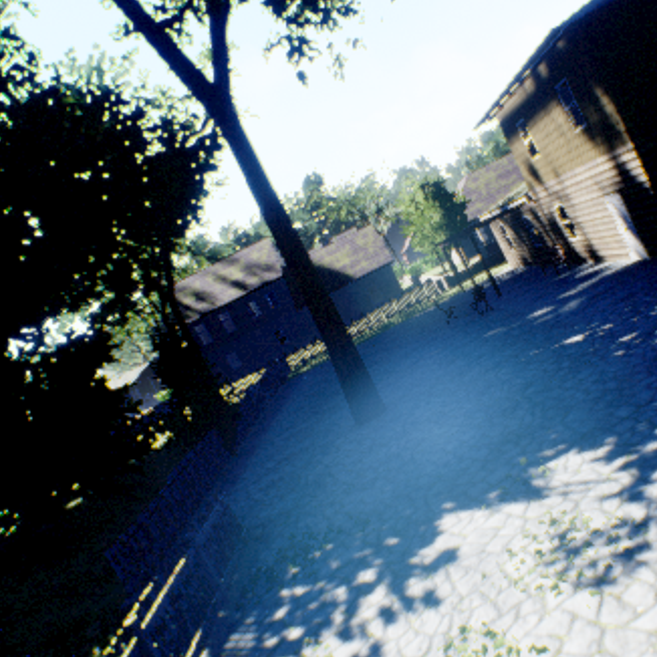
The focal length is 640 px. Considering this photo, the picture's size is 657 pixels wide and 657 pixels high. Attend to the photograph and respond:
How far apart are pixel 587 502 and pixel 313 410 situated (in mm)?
17108

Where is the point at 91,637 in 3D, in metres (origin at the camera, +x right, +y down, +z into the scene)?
(-4.13, 5.54, 12.24)

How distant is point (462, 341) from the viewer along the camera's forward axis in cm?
2167

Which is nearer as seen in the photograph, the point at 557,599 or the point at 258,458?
the point at 557,599

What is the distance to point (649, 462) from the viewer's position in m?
7.32

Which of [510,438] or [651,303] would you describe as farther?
[651,303]

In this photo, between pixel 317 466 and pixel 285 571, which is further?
pixel 317 466

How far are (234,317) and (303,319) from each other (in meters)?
6.48

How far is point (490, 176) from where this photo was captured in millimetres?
64978

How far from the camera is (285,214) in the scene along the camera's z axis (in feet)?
57.3

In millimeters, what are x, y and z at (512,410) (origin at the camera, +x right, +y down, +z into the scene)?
(3551, 1568, 11922)

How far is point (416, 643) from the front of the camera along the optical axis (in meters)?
6.52

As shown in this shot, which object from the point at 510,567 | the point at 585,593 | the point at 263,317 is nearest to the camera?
the point at 585,593

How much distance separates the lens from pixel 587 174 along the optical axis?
2022 cm

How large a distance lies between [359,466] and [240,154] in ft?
28.9

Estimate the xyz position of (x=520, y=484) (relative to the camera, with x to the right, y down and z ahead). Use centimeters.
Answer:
(270, 219, 868)

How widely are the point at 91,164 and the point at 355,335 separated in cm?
1926

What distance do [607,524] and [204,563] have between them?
625 cm

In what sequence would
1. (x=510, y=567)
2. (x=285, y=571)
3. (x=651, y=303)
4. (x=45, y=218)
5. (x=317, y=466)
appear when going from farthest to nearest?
1. (x=45, y=218)
2. (x=317, y=466)
3. (x=651, y=303)
4. (x=285, y=571)
5. (x=510, y=567)

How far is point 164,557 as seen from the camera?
48.6 feet

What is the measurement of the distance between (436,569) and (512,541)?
103 centimetres

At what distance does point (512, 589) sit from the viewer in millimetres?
6456

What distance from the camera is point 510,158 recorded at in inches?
2582
